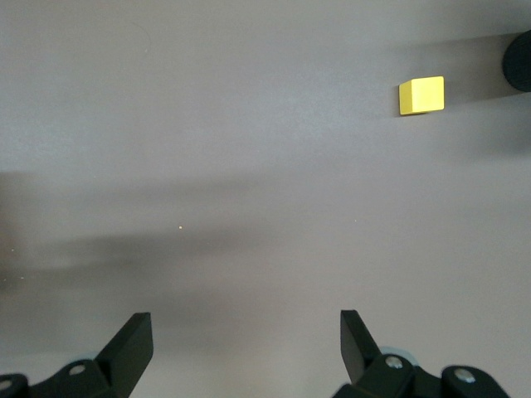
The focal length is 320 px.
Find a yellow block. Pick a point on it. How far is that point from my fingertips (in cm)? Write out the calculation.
Where the fingertips would meet: pixel (246, 317), depth: about 16.4 cm
Yellow block: pixel (421, 94), depth: about 48.8 cm
Forward = object depth - fingertip depth = 48.8 - 16.4 = 32.4 cm
Right of the fingertips: about 24.6 cm
Down from the fingertips: about -22.1 cm
Straight-line distance = sqrt(forward^2 + right^2 + down^2) = sqrt(32.4^2 + 24.6^2 + (-22.1)^2) = 46.3 cm
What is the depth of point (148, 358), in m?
0.146
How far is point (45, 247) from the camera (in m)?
0.583
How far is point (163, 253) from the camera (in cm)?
58.4
